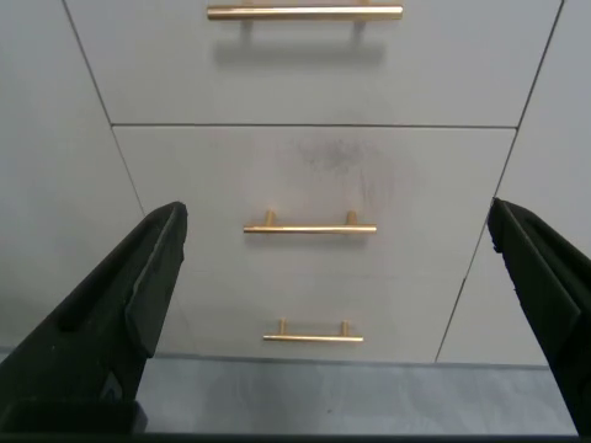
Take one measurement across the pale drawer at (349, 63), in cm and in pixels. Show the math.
True size ~ 39.8 cm
Edge pixels: (90, 63), (538, 63)
Size in the image = 538 - 90 = 448 px
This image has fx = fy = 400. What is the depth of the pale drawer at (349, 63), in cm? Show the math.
Distance from the camera = focal length * true size / size in the image = 400 * 39.8 / 448 = 35.5 cm
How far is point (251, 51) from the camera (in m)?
0.35
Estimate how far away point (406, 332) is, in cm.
64.6
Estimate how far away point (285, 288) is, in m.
0.58
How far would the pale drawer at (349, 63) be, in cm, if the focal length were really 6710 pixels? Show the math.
Distance from the camera = focal length * true size / size in the image = 6710 * 39.8 / 448 = 596.1 cm
